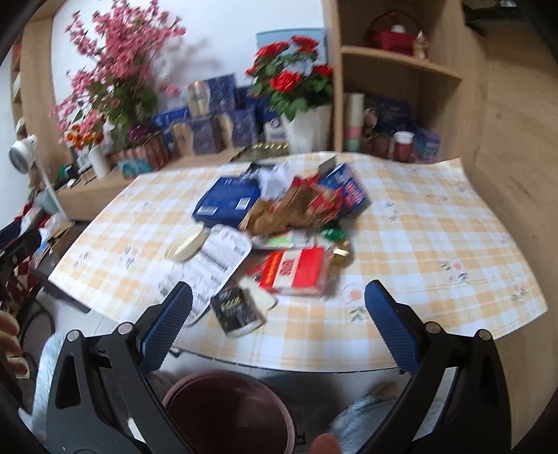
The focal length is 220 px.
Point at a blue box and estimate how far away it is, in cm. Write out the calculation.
Position in the image: (341, 177)
Opposite edges: (332, 170), (356, 210)
Span in the image = sqrt((356 - 332)^2 + (210 - 170)^2) = 47 px
Physical span: about 8.7 cm
Depth = focal length * physical span / span in the image = 220 * 8.7 / 47 = 40.7 cm
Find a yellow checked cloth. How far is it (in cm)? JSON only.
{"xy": [427, 237], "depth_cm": 34.3}
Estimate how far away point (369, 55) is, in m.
0.419
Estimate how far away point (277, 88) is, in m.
0.479
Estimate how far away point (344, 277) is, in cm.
30.2
